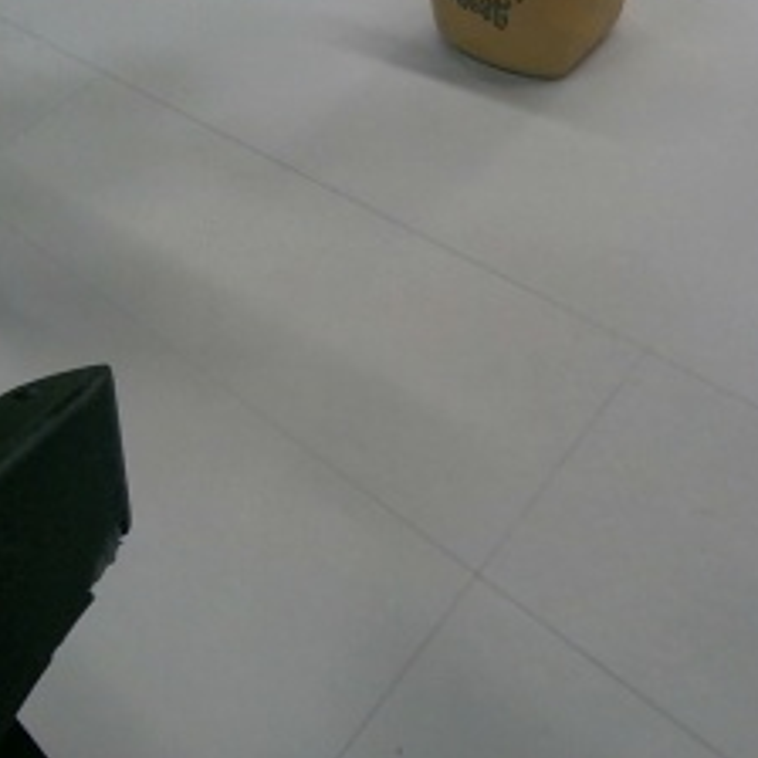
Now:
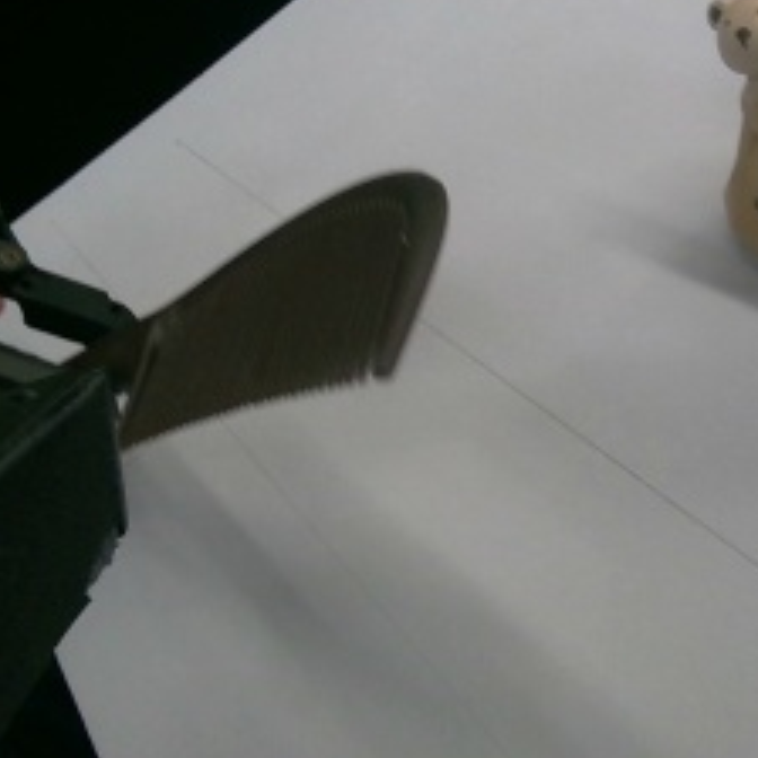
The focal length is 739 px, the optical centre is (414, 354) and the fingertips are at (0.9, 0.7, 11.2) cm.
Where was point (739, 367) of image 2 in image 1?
[438, 123]
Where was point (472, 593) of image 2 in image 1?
[211, 290]
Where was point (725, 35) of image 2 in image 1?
out of view
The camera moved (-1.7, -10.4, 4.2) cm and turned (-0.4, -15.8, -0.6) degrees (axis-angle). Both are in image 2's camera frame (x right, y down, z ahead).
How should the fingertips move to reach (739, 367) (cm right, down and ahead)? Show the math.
In image 1: (438, 123)
Lens distortion: small
Without the rotation = (438, 123) rotated by (0.4, 15.8, 0.6) degrees = (652, 107)
Disparity in y = 107 − 367 = -260 px
Pixels from centre = 107 − 354 = -247 px
Depth = (focal length × move down − pixels from centre × move ahead) / disparity = (739 × (-10.4) − (-247) × 4.2) / (-260) = (-7685.6 − (-1037.4)) / (-260) = -6648.2 / (-260) = 25.6 cm
Right of the camera = (x − centre x) × depth / focal length = (739 − 414) × 25.6 / 739 = 11.3 cm
Down from the camera = (y − centre y) × depth / focal length = (367 − 354) × 25.6 / 739 = 0.5 cm
From the fingertips = (right, down, depth) − fingertips = (11.3, 0.5, 25.6) − (0.9, 0.7, 11.2) = (10.4, -0.2, 14.4) cm
Would closing now pinch that exact spot? no
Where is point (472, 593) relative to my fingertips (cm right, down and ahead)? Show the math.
In image 1: (211, 290)
Lens distortion: small
Without the rotation = (211, 290) rotated by (0.4, 15.8, 0.6) degrees = (420, 286)
Disparity in y = 286 − 593 = -307 px
Pixels from centre = 286 − 354 = -68 px
Depth = (focal length × move down − pixels from centre × move ahead) / disparity = (739 × (-10.4) − (-68) × 4.2) / (-307) = (-7685.6 − (-285.6)) / (-307) = -7400 / (-307) = 24.1 cm
Right of the camera = (x − centre x) × depth / focal length = (472 − 414) × 24.1 / 739 = 1.9 cm
Down from the camera = (y − centre y) × depth / focal length = (593 − 354) × 24.1 / 739 = 7.8 cm
From the fingertips = (right, down, depth) − fingertips = (1.9, 7.8, 24.1) − (0.9, 0.7, 11.2) = (1.0, 7.1, 12.9) cm
Would closing now pinch that exact spot? no
